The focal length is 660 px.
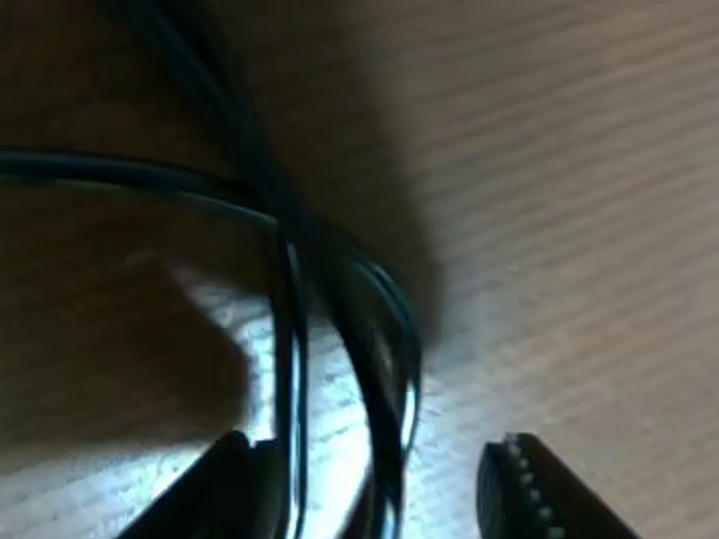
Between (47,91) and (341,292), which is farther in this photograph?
(341,292)

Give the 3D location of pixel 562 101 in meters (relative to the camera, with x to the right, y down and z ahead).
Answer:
(0.031, -0.026, 0.099)

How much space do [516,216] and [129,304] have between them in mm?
60

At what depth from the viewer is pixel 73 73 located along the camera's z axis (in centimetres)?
7.8

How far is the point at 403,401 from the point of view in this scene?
11.1cm

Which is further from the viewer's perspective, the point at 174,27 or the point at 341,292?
the point at 341,292

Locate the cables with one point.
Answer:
(286, 280)

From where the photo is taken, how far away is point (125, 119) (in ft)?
0.27

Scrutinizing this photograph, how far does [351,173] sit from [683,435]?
98 millimetres

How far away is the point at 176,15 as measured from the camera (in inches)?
3.06

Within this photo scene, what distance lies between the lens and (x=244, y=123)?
8.4 cm

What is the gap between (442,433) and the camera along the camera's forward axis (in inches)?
4.63

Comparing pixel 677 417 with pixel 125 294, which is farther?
pixel 677 417

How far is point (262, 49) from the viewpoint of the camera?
0.08m

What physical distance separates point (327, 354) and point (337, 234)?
0.79 inches

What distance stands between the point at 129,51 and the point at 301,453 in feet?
0.22

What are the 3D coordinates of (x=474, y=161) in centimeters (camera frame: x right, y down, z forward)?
(1.7, -1.6, 9.8)

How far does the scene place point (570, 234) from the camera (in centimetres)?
10.9
